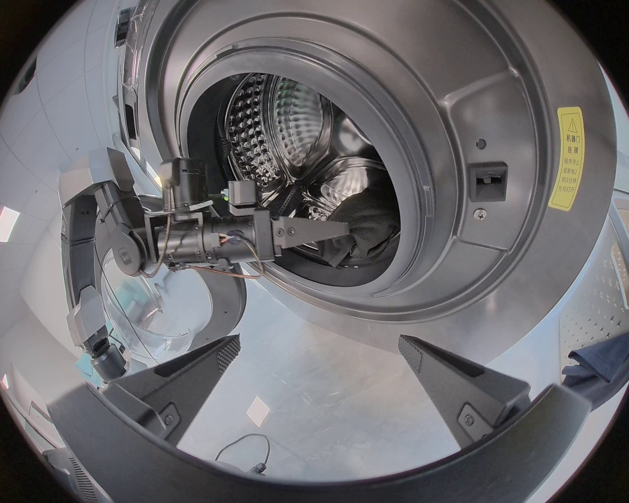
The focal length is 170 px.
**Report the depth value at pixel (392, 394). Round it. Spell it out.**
thirty-two centimetres

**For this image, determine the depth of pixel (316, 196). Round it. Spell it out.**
fifty-four centimetres

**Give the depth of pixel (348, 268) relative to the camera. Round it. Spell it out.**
twenty-eight centimetres

